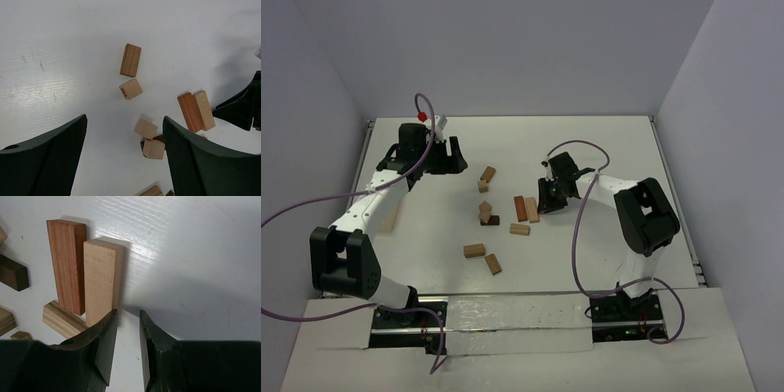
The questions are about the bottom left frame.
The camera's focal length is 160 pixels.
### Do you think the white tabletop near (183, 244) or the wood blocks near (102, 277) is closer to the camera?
The closer one is the white tabletop.

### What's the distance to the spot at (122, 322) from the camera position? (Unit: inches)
About 6.6 inches.

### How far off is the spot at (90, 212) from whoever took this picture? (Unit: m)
Its depth is about 0.127 meters.

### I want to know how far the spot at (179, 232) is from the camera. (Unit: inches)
It's roughly 4.3 inches from the lens.

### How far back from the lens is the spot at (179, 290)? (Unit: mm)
Looks like 127 millimeters.

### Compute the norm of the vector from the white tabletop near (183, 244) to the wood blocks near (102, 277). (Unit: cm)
The distance is about 6.8 centimeters.

